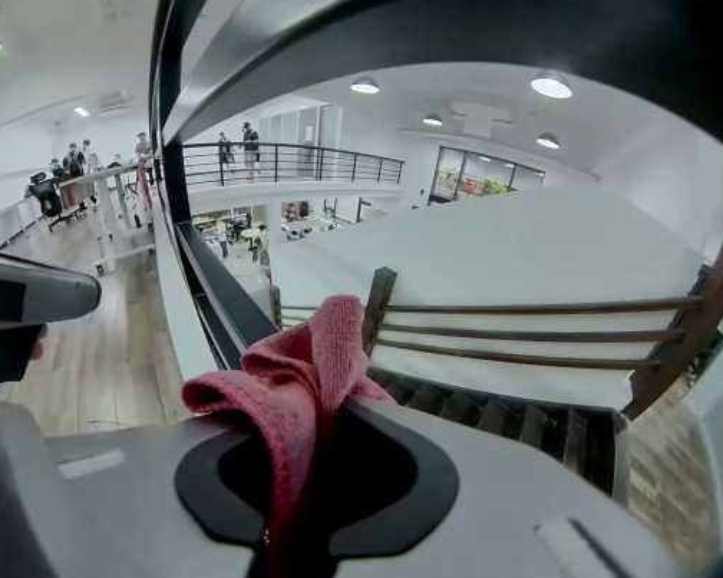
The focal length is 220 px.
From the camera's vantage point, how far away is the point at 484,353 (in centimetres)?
135.0

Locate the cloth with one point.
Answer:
(299, 393)

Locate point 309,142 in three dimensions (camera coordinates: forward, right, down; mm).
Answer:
(5385, -1381, -4235)

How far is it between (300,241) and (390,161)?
5.389 m

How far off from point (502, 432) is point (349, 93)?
20.364ft

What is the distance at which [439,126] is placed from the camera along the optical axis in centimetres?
513.1

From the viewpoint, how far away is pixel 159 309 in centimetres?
80.7

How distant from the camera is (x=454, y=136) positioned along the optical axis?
5015 mm

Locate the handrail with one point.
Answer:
[469, 7]

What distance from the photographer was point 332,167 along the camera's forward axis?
5162 mm

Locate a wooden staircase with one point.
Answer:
(514,422)

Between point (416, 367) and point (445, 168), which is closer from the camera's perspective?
point (416, 367)

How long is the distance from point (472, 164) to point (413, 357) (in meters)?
6.429

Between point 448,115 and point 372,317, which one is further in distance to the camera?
point 448,115

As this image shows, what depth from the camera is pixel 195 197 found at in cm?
293.5

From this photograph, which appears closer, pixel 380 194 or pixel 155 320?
pixel 155 320

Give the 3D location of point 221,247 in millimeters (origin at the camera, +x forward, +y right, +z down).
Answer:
(6057, -4528, -1403)

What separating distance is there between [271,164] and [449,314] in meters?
4.882

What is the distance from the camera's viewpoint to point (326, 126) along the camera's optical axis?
15.905 ft

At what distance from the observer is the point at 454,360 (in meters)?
1.510
